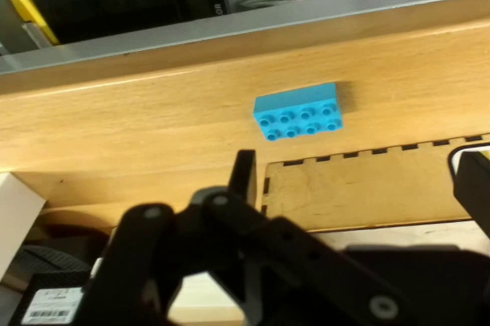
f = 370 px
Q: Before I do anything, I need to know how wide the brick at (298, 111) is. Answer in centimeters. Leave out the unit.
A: 3.8
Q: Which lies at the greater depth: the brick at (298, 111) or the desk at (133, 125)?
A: desk
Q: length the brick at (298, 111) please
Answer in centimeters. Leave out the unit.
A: 6.6
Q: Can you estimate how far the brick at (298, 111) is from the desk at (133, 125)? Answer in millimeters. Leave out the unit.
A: 159
